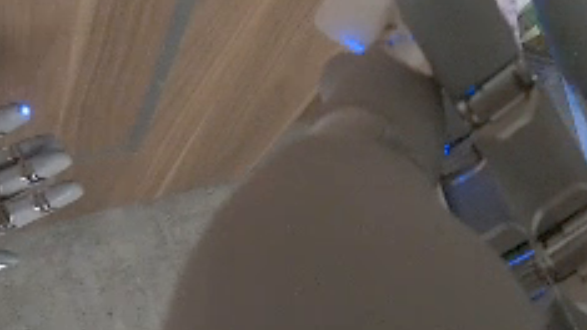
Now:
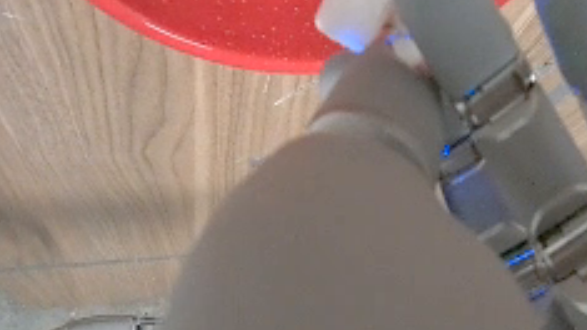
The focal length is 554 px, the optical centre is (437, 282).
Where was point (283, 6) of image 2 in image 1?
out of view
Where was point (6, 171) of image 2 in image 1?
out of view
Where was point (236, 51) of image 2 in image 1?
out of view
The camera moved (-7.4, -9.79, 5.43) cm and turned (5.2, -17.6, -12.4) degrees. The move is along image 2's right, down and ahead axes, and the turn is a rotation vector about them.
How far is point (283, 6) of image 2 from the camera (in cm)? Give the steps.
In image 1: out of view, so can't triangulate
Depth ≈ 23.0 cm
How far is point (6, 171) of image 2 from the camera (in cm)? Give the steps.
In image 1: out of view, so can't triangulate
Depth ≈ 38.5 cm
